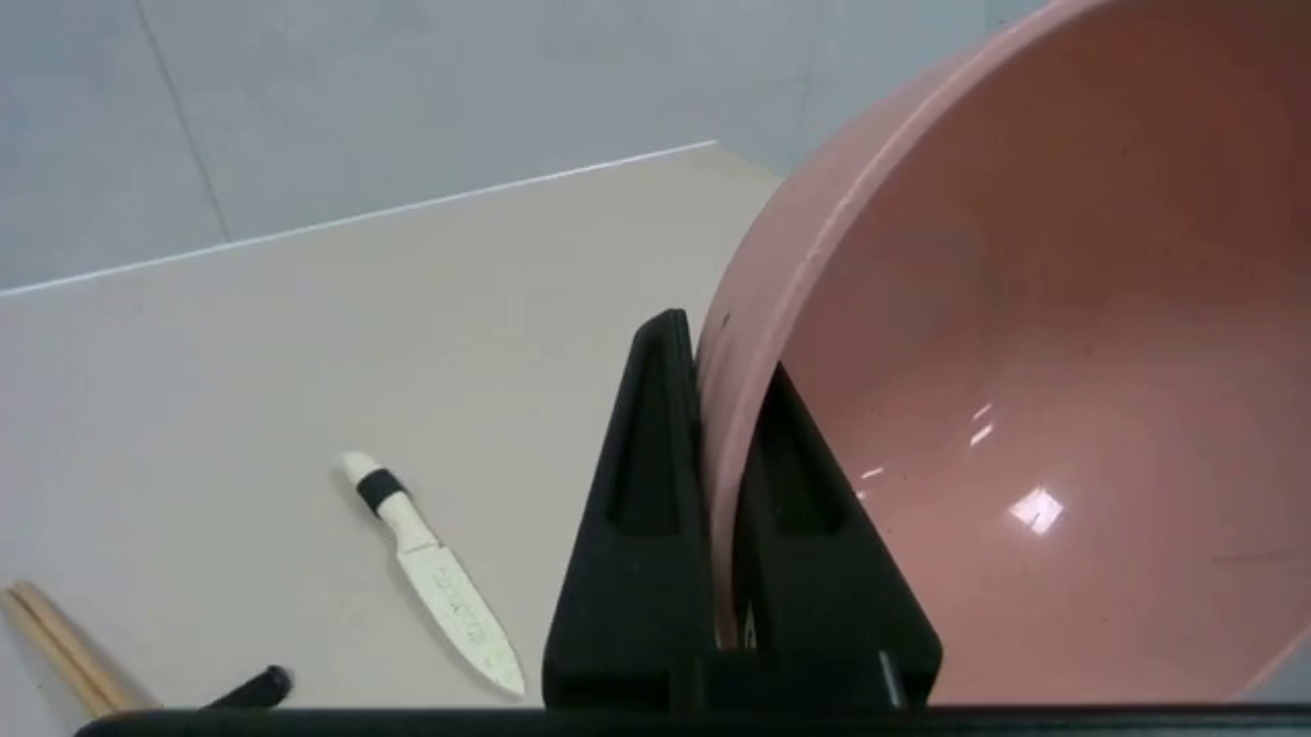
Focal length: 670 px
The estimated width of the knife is 2.7 centimeters.
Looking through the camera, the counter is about 58.2 centimeters away.
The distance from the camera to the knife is 37.5 centimeters.
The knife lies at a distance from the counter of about 34.9 centimeters.
